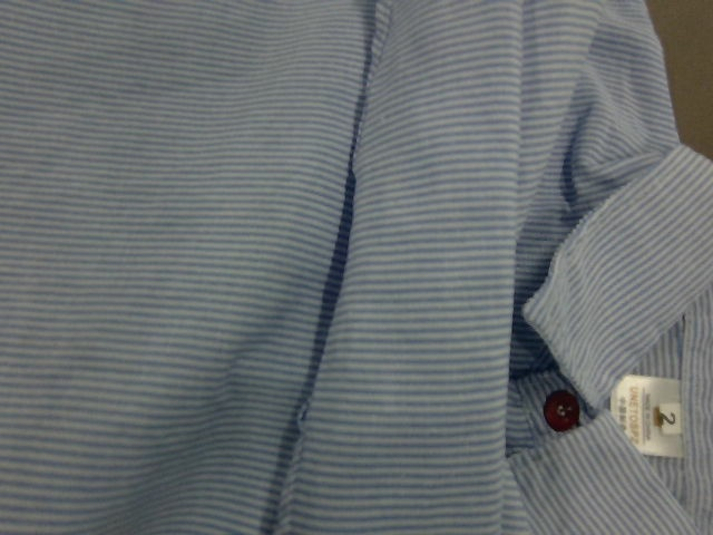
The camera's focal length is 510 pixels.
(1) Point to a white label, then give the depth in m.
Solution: [646, 408], 0.17 m
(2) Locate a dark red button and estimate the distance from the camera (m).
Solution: [562, 410], 0.16 m
